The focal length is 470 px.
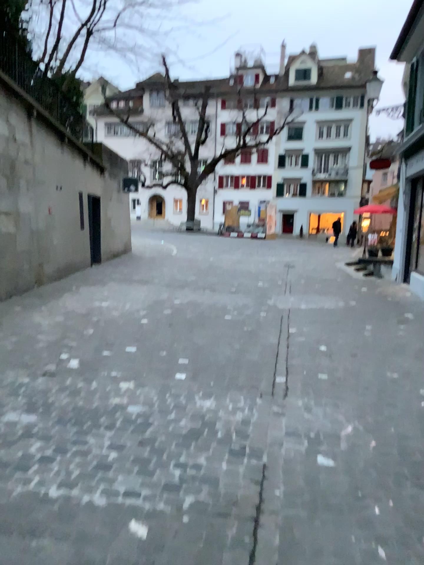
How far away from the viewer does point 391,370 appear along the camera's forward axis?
4.20m

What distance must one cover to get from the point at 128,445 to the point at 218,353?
6.87 ft

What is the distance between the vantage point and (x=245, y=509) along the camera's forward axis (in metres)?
2.16

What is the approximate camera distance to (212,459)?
2604 mm

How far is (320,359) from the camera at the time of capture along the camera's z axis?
15.1 feet

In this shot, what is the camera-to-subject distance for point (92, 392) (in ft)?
11.4

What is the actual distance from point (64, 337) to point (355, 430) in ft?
10.3

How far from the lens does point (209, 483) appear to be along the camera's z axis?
2.36 metres

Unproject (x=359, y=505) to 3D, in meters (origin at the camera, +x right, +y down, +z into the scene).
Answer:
(0.70, 1.08, 2.19)

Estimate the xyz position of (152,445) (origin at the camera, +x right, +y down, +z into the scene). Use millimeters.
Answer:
(-341, 986, 2715)

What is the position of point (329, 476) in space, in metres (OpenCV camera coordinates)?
(0.62, 1.05, 2.45)

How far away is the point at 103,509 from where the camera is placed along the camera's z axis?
2094 millimetres

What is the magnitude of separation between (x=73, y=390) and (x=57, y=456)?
982 millimetres

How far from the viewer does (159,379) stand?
12.6 ft

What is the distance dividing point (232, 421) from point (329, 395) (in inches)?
37.7

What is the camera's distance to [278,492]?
91.1 inches
